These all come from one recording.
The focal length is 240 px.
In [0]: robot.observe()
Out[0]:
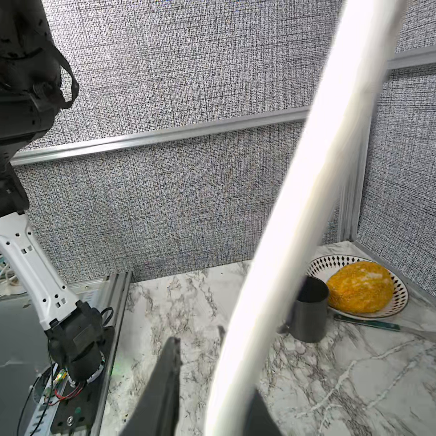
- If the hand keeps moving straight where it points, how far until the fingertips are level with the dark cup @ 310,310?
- Roughly 27.6 centimeters.
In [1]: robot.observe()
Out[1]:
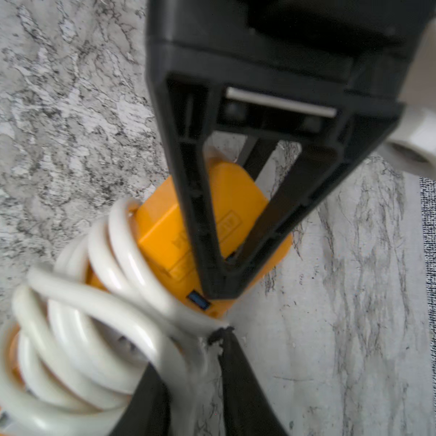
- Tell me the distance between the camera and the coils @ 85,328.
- Roughly 7.7 centimeters.
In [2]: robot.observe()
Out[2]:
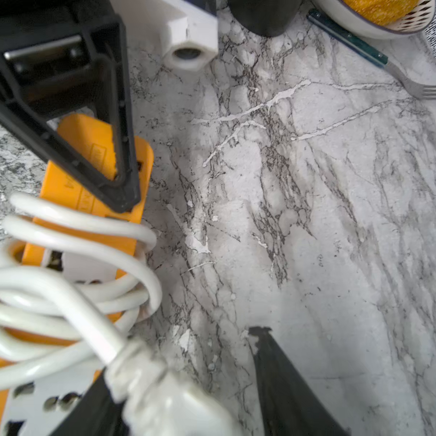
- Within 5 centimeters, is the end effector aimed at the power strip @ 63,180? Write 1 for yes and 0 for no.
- 0
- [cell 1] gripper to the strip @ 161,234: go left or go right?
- Left.
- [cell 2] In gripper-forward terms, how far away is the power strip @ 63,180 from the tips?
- Roughly 5.5 centimeters.
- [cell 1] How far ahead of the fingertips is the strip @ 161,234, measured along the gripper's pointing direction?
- Roughly 0.9 centimeters.
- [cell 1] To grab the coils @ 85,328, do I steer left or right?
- Left.
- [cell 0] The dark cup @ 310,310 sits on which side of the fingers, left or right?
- Right.
